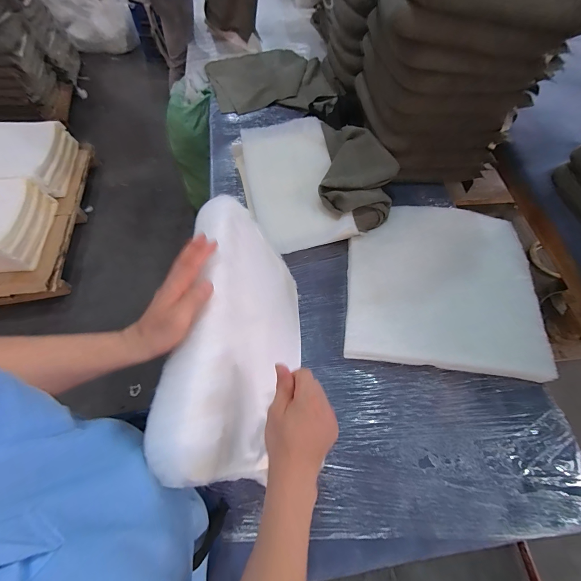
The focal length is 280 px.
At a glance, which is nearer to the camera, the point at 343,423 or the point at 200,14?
the point at 343,423

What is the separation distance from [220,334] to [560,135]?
4.462 feet

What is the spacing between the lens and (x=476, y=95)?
813 millimetres

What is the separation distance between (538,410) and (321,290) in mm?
639

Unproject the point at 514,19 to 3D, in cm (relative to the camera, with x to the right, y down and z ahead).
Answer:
(50.8, -61.4, 63.9)

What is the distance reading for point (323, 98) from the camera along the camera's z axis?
1217 mm

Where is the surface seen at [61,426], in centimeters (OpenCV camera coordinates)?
(-20.1, 12.0, 24.8)

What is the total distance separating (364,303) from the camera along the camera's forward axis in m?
0.811

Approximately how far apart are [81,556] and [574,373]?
204.2 centimetres

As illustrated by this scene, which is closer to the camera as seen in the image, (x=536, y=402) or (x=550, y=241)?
(x=536, y=402)

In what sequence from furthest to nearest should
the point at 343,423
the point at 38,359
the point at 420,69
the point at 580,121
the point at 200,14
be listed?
1. the point at 200,14
2. the point at 580,121
3. the point at 420,69
4. the point at 343,423
5. the point at 38,359

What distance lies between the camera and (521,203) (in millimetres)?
1035

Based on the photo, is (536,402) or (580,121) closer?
(536,402)

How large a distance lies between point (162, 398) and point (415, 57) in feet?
3.272

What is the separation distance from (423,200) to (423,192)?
40 millimetres

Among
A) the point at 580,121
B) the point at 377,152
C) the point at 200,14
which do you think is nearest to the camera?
the point at 377,152

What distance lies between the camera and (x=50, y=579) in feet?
0.549

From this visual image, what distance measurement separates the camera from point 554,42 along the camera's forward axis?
662 millimetres

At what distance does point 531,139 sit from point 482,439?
0.999 meters

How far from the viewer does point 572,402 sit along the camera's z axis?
4.623 ft

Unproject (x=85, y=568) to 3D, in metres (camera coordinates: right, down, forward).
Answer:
(-0.136, 0.183, 0.186)

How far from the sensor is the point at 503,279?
2.709 ft

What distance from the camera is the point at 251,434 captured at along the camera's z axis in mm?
412
